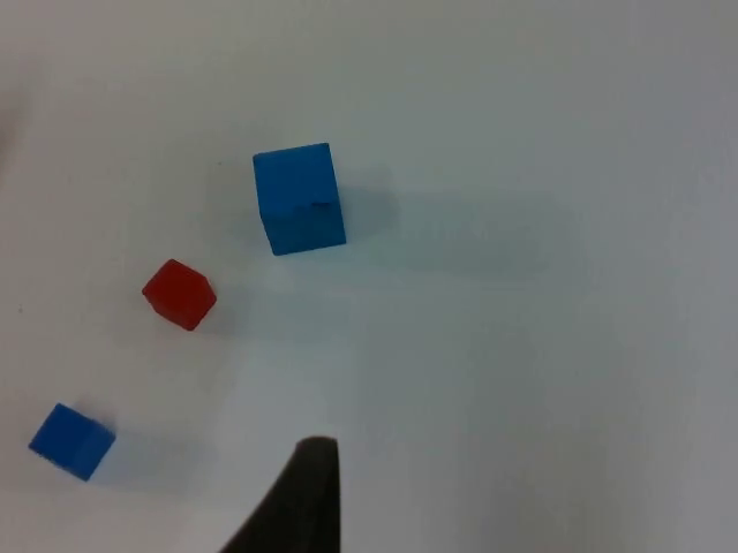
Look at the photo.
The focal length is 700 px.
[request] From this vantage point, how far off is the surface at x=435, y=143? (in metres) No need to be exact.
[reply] 0.50 meters.
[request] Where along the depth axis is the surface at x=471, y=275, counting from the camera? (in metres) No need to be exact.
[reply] 0.45 meters.
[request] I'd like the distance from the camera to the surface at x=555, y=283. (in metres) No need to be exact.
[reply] 0.44 meters.
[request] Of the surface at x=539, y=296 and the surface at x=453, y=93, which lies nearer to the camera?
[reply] The surface at x=539, y=296.
